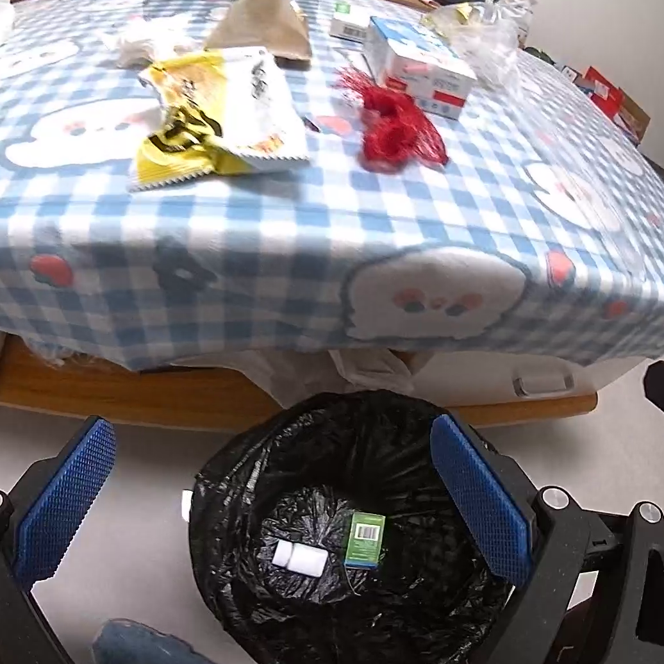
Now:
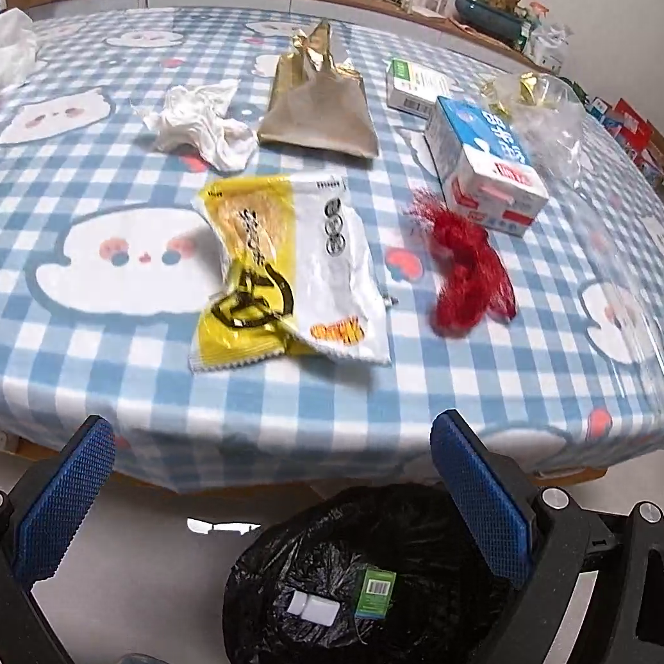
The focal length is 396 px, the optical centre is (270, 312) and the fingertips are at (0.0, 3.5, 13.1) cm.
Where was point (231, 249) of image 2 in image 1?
[169, 100]
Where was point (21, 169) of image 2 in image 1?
out of view
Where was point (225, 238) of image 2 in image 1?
[164, 94]
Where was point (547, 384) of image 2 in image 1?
[491, 220]
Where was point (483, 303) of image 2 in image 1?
[407, 142]
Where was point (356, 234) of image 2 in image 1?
[276, 81]
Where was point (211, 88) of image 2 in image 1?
[165, 20]
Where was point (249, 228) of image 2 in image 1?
[187, 90]
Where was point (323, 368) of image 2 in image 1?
[252, 186]
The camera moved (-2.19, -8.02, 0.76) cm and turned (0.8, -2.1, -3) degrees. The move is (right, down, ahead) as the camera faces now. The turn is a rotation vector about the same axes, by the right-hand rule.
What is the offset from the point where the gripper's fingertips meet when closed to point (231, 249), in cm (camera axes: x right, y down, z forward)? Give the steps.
Same point in image 1: (169, 100)
Lens distortion: too large to triangulate
Estimated depth ≈ 16.7 cm
Right of the camera = (x − centre x) × depth ÷ focal length = (231 − 270) × 16.7 ÷ 396 = -1.6 cm
Down from the camera = (y − centre y) × depth ÷ focal length = (249 − 312) × 16.7 ÷ 396 = -2.7 cm
From the fingertips = (right, down, depth) − fingertips = (-1.6, -2.7, 16.7) − (0.0, 3.5, 13.1) = (-1.6, -6.2, 3.6) cm
Between the fingers? no
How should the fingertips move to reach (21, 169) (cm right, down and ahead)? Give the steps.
Same point in image 1: out of view, so can't triangulate
Estimated depth ≈ 22.5 cm
Right of the camera ≈ -17.6 cm
Down from the camera ≈ -10.0 cm
From the fingertips = (right, down, depth) − fingertips = (-17.6, -10.0, 22.5) − (0.0, 3.5, 13.1) = (-17.6, -13.5, 9.4) cm
Between the fingers? no
